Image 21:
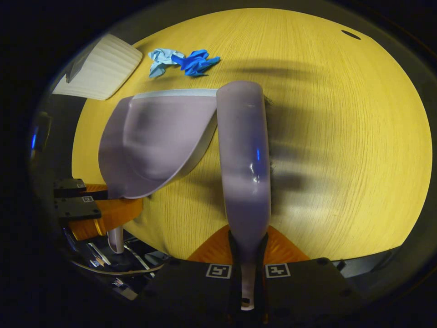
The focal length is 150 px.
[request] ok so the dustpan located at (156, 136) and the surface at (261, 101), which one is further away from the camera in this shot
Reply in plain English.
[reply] The farther one is the dustpan located at (156, 136).
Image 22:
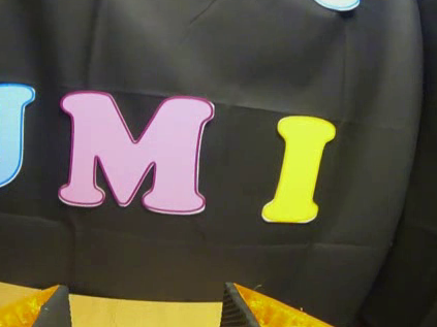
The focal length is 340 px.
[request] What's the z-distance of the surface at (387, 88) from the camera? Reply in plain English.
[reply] I'd say 97.5 centimeters.
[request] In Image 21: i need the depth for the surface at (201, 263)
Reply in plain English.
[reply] The camera is 6.9 centimeters from the surface at (201, 263).
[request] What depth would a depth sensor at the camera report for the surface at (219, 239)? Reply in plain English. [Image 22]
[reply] The camera is 92.8 centimeters from the surface at (219, 239).
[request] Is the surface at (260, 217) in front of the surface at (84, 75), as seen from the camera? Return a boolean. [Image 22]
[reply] False
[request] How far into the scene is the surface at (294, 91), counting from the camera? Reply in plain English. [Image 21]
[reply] It's 13.1 centimeters away.
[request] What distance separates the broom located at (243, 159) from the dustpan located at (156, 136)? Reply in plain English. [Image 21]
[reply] Best guess: 16.0 centimeters.
